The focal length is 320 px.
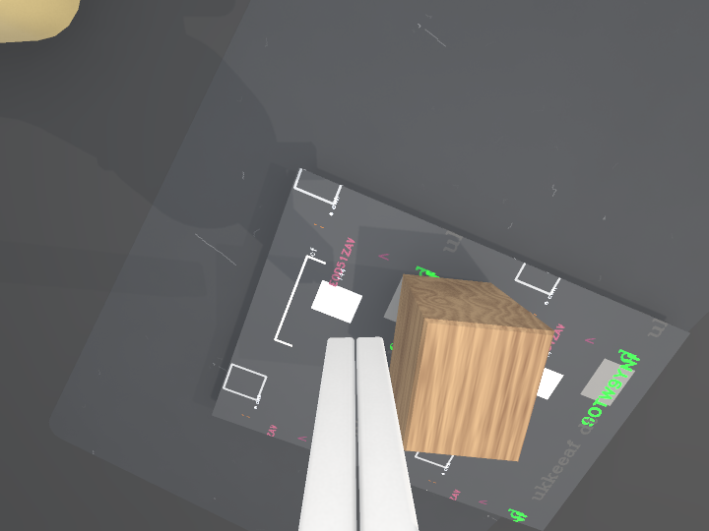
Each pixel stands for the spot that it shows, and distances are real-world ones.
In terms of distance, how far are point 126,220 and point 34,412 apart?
5.98 inches

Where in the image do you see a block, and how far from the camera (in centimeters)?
[465,368], 11.7 centimeters

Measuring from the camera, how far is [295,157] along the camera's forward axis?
16.8cm

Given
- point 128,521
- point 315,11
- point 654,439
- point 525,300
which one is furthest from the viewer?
point 128,521

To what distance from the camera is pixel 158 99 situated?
0.534ft

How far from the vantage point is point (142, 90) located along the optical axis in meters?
0.16

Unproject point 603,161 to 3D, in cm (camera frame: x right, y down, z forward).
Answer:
(12.9, -5.4, 16.6)

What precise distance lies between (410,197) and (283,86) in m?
0.09

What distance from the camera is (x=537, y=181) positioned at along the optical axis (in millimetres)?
169

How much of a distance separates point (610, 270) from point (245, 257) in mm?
207

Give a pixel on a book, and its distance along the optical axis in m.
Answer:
(357,293), 0.173 m

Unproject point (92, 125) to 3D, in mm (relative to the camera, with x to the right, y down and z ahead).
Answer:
(-137, -73, 166)

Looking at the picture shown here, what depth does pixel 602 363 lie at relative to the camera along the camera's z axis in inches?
7.14

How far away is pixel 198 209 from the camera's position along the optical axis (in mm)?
176

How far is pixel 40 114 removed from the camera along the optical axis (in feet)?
0.54

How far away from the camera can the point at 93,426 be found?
8.37 inches

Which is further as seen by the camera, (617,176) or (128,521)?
(128,521)

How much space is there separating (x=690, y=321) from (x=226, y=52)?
29.5 centimetres

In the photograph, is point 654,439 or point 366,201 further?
point 654,439
